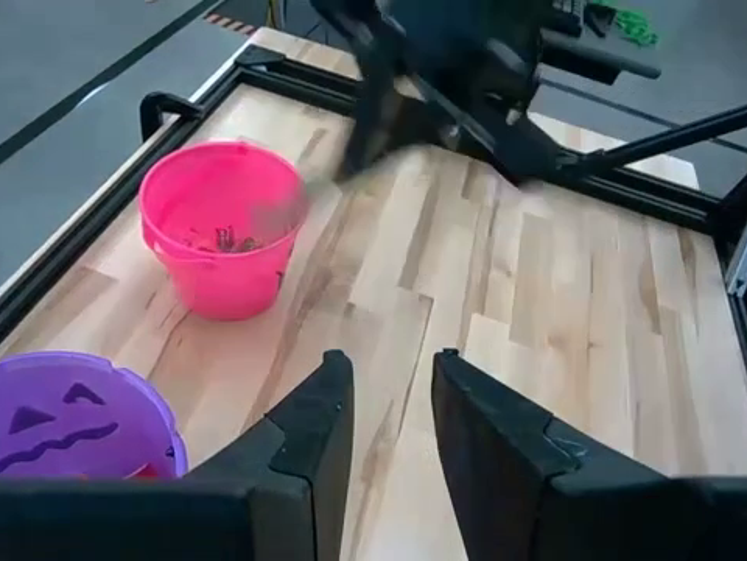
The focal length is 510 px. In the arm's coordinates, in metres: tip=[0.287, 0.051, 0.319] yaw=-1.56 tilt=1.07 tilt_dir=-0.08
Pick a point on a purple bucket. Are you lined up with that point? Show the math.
Purple bucket: pixel (17, 429)
Spot straight below the gripper: below the picture
Error right in the picture ≈ -0.193 m
Error up in the picture ≈ 0.087 m
Picture right, in the arm's axes = (cos(yaw), sin(yaw)) = (cos(-1.56), sin(-1.56)) = (0.011, -1.000)
Picture up, in the arm's axes = (-sin(yaw), cos(yaw)) = (1.000, 0.011)
Move = error right × picture right + error up × picture up = -0.193 × (0.011, -1.000) + 0.087 × (1.000, 0.011) = (0.085, 0.194) m
New position = tip + move = (0.287, 0.051) + (0.085, 0.194) = (0.372, 0.245) m
Length of the move = √(0.085² + 0.194²) = 0.212 m
Lined up (within 0.02 m)? 0.212 ≥ 0.02, so no
